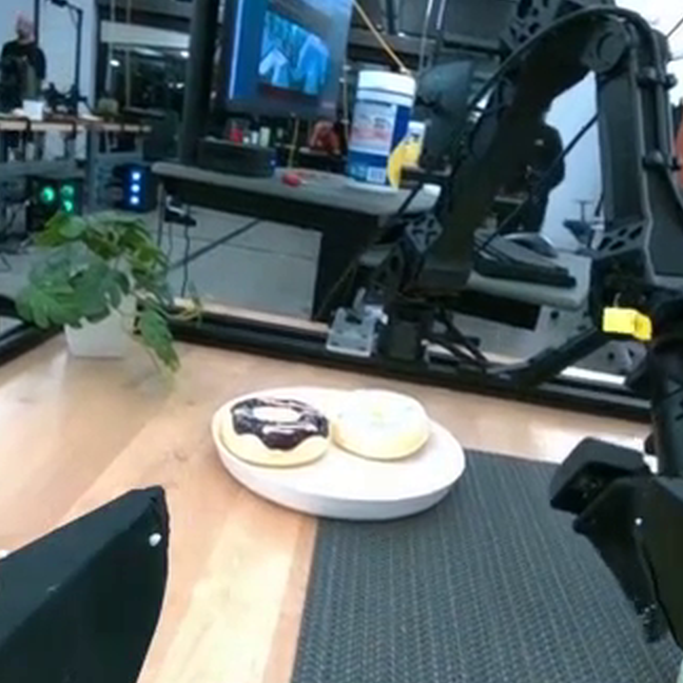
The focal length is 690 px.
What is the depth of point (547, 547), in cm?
47.1
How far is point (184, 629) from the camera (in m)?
0.348
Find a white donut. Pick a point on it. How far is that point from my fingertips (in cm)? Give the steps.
Where the fingertips would meet: pixel (399, 499), depth ~ 11.0 cm
White donut: pixel (380, 428), depth ~ 53.0 cm
Ahead = object depth - fingertip depth = 53.0 - 11.0 = 42.0 cm
Right of the fingertips ~ 2.4 cm
Down from the fingertips ~ 1.9 cm
Total distance = sqrt(ahead**2 + right**2 + down**2) = sqrt(42.0**2 + 2.4**2 + 1.9**2) = 42.1 cm
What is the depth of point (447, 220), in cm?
66.1
